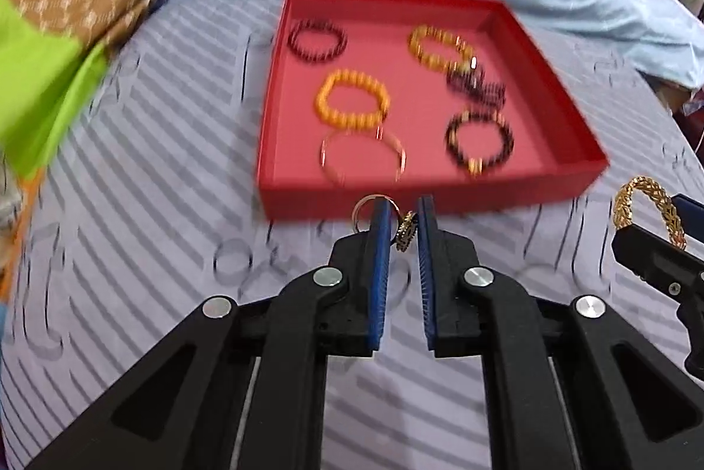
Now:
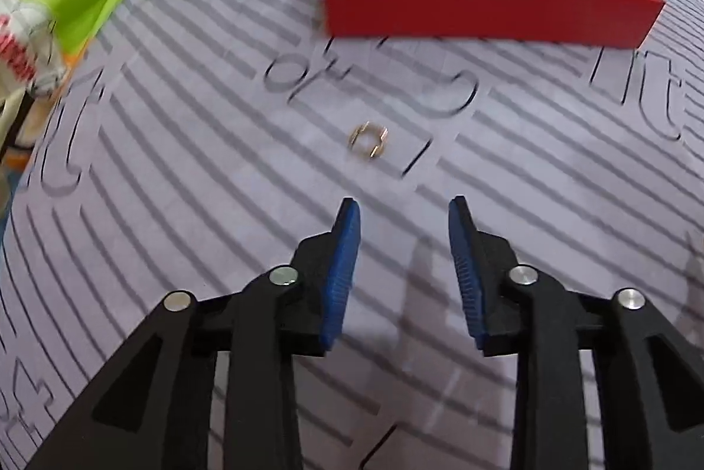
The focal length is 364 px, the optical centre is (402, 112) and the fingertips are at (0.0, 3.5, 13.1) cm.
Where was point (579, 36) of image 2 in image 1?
[519, 199]
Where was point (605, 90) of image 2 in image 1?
[538, 259]
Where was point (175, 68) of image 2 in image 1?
[127, 241]
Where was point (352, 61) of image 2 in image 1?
[292, 251]
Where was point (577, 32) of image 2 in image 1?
[517, 197]
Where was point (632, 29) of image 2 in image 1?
[574, 187]
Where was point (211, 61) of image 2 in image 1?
[160, 239]
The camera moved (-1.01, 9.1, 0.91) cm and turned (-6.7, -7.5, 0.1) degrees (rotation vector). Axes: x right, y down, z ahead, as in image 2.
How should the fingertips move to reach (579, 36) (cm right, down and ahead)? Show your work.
Match in image 1: (519, 199)
Lens distortion: too large to triangulate
Estimated depth: about 23.3 cm
Right of the camera: about 12.6 cm
Down from the camera: about -5.4 cm
Offset = (right, down, depth) - fingertips = (12.6, -5.4, 23.3) - (0.0, 3.5, 13.1) = (12.6, -8.9, 10.2) cm
Between the fingers? no
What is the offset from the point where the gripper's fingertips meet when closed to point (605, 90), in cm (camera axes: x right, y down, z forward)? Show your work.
Match in image 1: (538, 259)
Lens distortion: too large to triangulate
Estimated depth: about 21.7 cm
Right of the camera: about 13.6 cm
Down from the camera: about -1.5 cm
Offset = (right, down, depth) - fingertips = (13.6, -1.5, 21.7) - (0.0, 3.5, 13.1) = (13.6, -5.0, 8.6) cm
Between the fingers? no
